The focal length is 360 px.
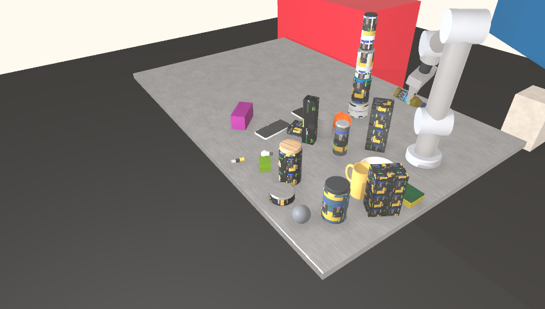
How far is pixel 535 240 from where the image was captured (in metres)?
2.145

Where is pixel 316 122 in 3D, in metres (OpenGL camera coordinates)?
(0.171, 0.124, -1.396)

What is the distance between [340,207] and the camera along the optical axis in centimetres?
103.8

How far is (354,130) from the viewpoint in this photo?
1515 mm

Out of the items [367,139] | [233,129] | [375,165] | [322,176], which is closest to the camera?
[375,165]

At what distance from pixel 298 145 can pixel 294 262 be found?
42.83 inches

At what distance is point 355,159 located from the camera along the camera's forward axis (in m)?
1.346

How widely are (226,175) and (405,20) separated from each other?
1509mm

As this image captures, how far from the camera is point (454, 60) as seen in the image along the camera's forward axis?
41.74 inches

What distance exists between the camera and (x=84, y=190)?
2.581 metres

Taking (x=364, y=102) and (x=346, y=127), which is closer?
(x=346, y=127)

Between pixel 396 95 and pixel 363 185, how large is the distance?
1.967 feet

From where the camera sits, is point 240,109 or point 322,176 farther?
point 240,109

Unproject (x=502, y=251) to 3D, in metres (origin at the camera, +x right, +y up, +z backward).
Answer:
(1.336, -0.561, -2.084)

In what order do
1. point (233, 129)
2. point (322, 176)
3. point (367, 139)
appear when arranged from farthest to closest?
1. point (233, 129)
2. point (367, 139)
3. point (322, 176)

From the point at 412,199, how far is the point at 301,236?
14.69 inches

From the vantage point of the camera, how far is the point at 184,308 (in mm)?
1829

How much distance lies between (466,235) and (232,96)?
64.17 inches

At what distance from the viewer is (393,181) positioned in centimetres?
102.6

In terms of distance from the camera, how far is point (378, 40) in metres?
2.063

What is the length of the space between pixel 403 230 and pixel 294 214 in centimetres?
141.1

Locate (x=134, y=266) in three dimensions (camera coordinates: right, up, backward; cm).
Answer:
(-78.4, -63.4, -204.4)
